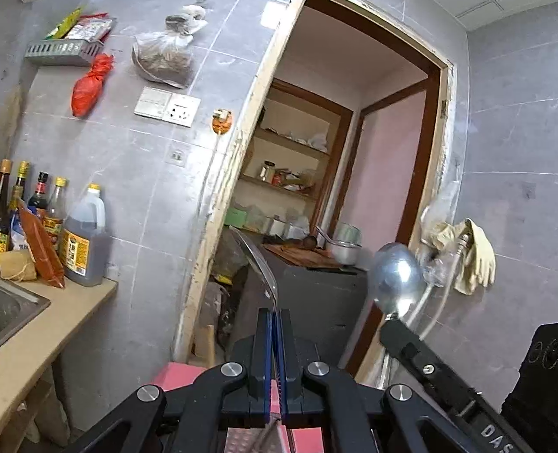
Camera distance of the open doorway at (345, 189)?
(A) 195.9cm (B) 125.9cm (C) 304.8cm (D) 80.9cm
A
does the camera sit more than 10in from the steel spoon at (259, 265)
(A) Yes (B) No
B
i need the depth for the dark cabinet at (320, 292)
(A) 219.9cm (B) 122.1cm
B
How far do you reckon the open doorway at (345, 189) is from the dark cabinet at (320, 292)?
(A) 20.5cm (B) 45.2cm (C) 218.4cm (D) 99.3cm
D
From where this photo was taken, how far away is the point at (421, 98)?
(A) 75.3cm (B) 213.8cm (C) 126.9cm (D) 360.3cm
C
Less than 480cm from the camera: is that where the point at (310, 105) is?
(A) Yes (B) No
A
